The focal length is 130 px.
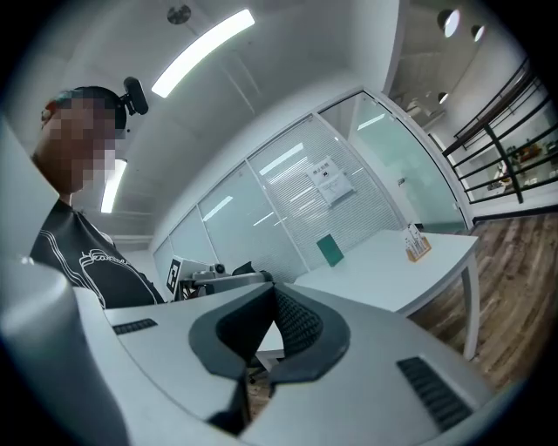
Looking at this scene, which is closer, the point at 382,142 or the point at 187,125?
the point at 382,142

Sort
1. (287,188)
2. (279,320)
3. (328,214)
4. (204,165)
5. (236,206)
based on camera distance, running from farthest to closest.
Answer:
(204,165)
(236,206)
(287,188)
(328,214)
(279,320)

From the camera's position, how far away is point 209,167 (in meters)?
1.989

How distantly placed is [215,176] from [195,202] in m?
0.574

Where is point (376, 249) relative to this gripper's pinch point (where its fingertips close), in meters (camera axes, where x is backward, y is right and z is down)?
(-0.693, 0.702, 0.158)

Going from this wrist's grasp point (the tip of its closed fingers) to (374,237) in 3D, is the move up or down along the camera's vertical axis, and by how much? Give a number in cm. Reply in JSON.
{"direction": "down", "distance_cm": 10.8}

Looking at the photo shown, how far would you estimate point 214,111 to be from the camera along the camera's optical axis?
5.894ft

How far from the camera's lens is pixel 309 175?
1432 mm

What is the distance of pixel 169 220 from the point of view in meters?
2.300

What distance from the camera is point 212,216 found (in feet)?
6.149

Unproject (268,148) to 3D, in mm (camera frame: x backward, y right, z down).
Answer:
(-1642, -138, -961)

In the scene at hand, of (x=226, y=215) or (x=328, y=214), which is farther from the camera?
(x=226, y=215)

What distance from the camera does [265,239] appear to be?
156.3 cm

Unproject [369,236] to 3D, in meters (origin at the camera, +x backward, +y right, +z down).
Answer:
(-1.196, 0.935, 0.171)

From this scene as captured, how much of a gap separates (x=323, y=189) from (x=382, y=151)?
1.614m

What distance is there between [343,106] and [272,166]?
4.564 ft

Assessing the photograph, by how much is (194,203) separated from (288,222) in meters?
1.645

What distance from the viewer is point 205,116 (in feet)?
6.006

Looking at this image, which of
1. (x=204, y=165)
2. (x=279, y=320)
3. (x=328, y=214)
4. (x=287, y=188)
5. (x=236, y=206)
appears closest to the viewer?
(x=279, y=320)

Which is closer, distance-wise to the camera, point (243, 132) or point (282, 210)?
point (282, 210)

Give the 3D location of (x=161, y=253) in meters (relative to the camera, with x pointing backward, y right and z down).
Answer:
(-2.379, -2.660, 0.777)

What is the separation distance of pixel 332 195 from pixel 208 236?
1800mm

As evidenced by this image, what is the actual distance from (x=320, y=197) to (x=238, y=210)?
105.4 cm

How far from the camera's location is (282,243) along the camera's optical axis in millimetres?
1488

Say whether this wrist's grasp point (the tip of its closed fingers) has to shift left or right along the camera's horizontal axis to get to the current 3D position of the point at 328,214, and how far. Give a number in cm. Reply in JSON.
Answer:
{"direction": "right", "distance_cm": 53.7}

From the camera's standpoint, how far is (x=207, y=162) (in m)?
2.023

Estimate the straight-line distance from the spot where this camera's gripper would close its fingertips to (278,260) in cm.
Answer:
144.6
